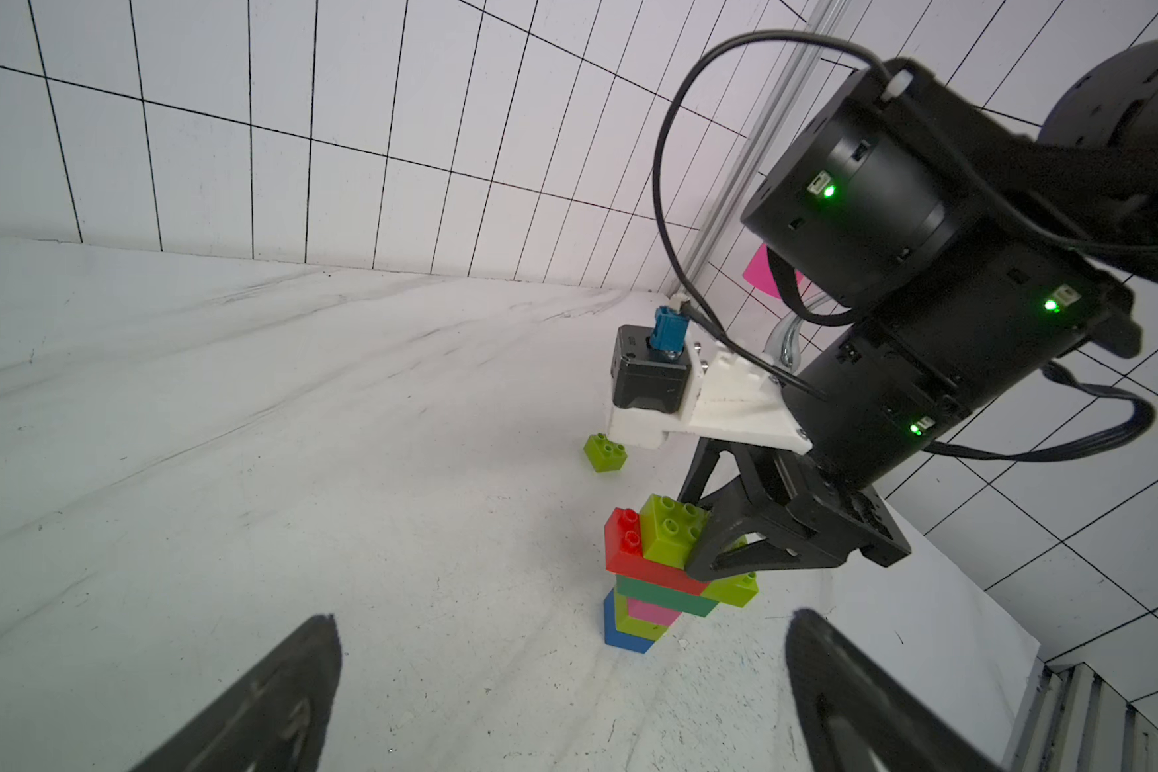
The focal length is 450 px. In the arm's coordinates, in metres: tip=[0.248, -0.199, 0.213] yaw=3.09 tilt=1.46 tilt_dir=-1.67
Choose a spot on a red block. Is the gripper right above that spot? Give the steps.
Red block: pixel (624, 552)
Where the gripper would land: below the image
Gap right in the image ≈ 0.087 m
Gap up in the image ≈ 0.111 m
Image right, in the arm's axes = (cos(yaw), sin(yaw)) = (cos(3.09), sin(3.09)) = (-0.999, 0.052)
Image up, in the arm's axes = (-sin(yaw), cos(yaw)) = (-0.052, -0.999)
Move = gap right × image right + gap up × image up = 0.087 × (-0.999, 0.052) + 0.111 × (-0.052, -0.999) = (-0.093, -0.106) m
Goal = tip + move = (0.248, -0.199) + (-0.093, -0.106) = (0.155, -0.305) m
Length of the move = √((-0.093)² + (-0.106)²) = 0.141 m
Lined up (within 0.02 m)? 0.141 ≥ 0.02, so no
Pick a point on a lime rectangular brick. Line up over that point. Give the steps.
Lime rectangular brick: pixel (629, 624)
Where the gripper would land: below the image
Gap right in the image ≈ 0.121 m
Gap up in the image ≈ 0.108 m
Image right, in the arm's axes = (cos(yaw), sin(yaw)) = (cos(3.09), sin(3.09)) = (-0.999, 0.052)
Image up, in the arm's axes = (-sin(yaw), cos(yaw)) = (-0.052, -0.999)
Move = gap right × image right + gap up × image up = 0.121 × (-0.999, 0.052) + 0.108 × (-0.052, -0.999) = (-0.126, -0.102) m
Goal = tip + move = (0.248, -0.199) + (-0.126, -0.102) = (0.122, -0.301) m
Length of the move = √((-0.126)² + (-0.102)²) = 0.162 m
Lined up before the move (within 0.02 m)? 0.162 ≥ 0.02, so no
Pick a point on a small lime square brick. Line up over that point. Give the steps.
Small lime square brick: pixel (672, 522)
Where the gripper would land: below the image
Gap right in the image ≈ 0.109 m
Gap up in the image ≈ 0.120 m
Image right, in the arm's axes = (cos(yaw), sin(yaw)) = (cos(3.09), sin(3.09)) = (-0.999, 0.052)
Image up, in the arm's axes = (-sin(yaw), cos(yaw)) = (-0.052, -0.999)
Move = gap right × image right + gap up × image up = 0.109 × (-0.999, 0.052) + 0.120 × (-0.052, -0.999) = (-0.115, -0.114) m
Goal = tip + move = (0.248, -0.199) + (-0.115, -0.114) = (0.133, -0.313) m
Length of the move = √((-0.115)² + (-0.114)²) = 0.162 m
Lined up before the move (within 0.02 m)? 0.162 ≥ 0.02, so no
